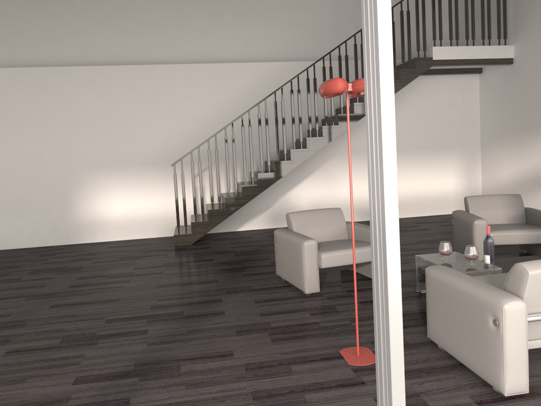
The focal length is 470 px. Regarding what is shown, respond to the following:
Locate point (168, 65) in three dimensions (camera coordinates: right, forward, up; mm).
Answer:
(-1764, 8118, 2072)

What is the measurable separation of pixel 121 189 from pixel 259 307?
15.7ft

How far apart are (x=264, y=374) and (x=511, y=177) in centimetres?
707

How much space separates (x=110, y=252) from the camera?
7102 millimetres

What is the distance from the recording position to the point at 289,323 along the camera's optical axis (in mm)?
3745

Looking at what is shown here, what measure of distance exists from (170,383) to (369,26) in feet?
7.59

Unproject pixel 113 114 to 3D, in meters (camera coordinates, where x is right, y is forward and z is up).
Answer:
(-2.69, 8.02, 1.20)

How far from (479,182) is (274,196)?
13.5 ft

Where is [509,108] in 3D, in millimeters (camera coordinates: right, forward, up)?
(4227, 8277, 1347)

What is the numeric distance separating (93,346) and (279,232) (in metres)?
2.16

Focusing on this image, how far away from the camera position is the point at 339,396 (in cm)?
259

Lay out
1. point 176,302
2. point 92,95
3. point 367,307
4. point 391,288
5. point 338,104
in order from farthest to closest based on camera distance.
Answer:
1. point 338,104
2. point 92,95
3. point 176,302
4. point 367,307
5. point 391,288

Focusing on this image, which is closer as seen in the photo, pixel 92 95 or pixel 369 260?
pixel 369 260

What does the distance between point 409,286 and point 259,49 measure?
20.5ft

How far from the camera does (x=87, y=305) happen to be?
4508 millimetres

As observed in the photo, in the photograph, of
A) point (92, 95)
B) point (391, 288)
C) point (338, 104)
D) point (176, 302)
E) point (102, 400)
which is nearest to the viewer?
point (391, 288)

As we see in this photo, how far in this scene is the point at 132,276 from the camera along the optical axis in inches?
219

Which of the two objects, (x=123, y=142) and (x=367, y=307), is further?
(x=123, y=142)

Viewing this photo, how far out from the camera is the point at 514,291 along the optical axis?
2.53 m

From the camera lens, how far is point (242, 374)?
2.91 metres

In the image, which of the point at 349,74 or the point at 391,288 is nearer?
the point at 391,288

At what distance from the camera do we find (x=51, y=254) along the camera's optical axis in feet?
23.6

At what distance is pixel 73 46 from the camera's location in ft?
28.8
